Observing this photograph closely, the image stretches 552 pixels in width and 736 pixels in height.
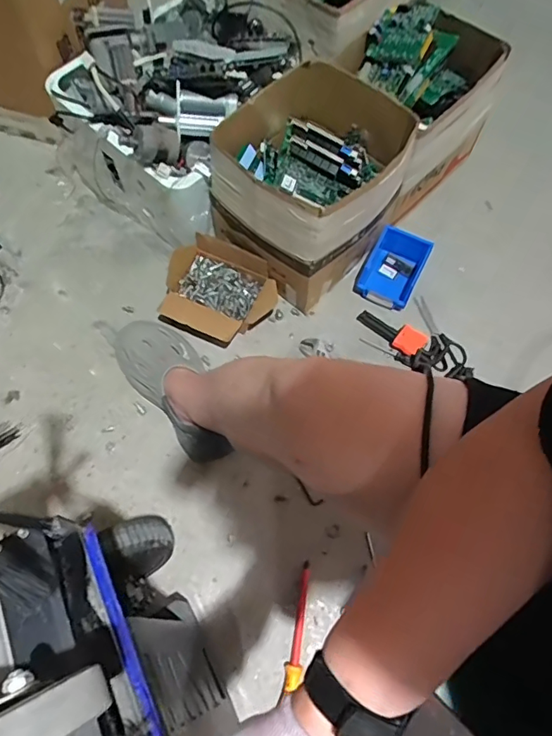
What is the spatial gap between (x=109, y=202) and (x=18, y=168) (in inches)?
8.76

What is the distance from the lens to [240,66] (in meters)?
0.848

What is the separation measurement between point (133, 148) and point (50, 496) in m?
0.612

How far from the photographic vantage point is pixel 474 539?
0.344m

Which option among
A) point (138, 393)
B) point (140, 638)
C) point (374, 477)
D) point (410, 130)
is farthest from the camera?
point (138, 393)

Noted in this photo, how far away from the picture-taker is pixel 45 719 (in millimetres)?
293

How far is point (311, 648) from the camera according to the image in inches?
30.21

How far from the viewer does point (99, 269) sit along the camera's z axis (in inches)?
40.35

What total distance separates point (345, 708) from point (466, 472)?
0.170 metres

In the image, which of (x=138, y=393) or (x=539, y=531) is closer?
(x=539, y=531)

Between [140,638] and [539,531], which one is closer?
[539,531]

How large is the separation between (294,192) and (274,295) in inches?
8.83

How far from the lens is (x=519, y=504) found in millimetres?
336

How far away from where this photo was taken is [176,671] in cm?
58.9

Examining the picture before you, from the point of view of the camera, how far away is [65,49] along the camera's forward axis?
0.956 metres

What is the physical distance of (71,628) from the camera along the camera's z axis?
410 millimetres

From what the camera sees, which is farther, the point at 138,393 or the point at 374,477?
the point at 138,393

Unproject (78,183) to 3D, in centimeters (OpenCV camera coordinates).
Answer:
(-42.1, -39.3, 106.3)

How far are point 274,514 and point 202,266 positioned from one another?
0.487 meters

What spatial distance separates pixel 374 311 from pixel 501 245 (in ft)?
1.192

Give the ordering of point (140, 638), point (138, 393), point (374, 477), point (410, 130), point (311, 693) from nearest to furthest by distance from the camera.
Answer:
1. point (311, 693)
2. point (374, 477)
3. point (140, 638)
4. point (410, 130)
5. point (138, 393)

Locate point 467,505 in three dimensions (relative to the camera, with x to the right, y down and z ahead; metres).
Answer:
(0.134, 0.096, 0.348)

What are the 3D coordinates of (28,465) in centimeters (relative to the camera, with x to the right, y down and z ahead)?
(-43.5, 17.2, 87.8)
